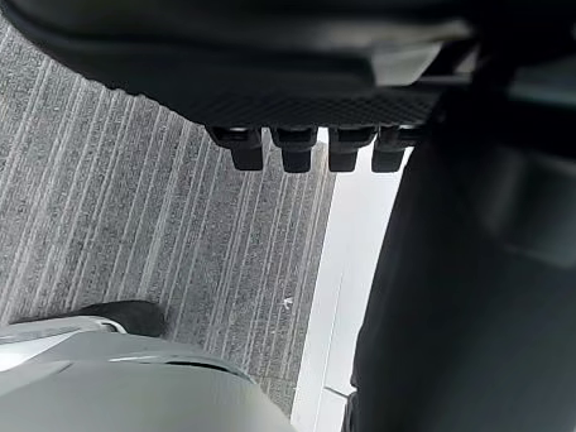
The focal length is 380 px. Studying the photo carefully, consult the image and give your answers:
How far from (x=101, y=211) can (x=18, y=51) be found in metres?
0.254

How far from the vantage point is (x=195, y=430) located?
3.99 inches

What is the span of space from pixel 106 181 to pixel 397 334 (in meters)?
0.608

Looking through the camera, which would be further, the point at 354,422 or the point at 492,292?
the point at 354,422

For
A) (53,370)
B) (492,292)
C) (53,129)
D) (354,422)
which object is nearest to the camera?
(492,292)

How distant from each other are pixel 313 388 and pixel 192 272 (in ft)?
0.885

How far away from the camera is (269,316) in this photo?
0.648m

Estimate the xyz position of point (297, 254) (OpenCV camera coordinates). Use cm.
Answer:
(1.9, 7.1, 68.6)

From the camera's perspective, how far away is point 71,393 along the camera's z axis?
0.377ft

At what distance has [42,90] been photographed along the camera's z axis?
58.1 centimetres

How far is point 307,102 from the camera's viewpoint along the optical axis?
67 mm

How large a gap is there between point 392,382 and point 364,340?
0.034ft

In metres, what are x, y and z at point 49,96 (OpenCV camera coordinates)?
(-0.345, -0.172, 0.583)

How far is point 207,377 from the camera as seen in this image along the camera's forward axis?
0.150m

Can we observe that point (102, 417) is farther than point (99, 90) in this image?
No

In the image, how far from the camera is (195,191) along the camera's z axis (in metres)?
0.636

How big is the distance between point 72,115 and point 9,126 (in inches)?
3.16

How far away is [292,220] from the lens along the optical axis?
2.275ft

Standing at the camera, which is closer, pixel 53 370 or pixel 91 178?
pixel 53 370

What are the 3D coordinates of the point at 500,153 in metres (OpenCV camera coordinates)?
(0.026, -0.008, 0.045)

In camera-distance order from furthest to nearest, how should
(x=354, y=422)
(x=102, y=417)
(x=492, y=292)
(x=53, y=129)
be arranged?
(x=53, y=129)
(x=102, y=417)
(x=354, y=422)
(x=492, y=292)

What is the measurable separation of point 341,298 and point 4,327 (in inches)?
18.41

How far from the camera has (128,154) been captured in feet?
1.995
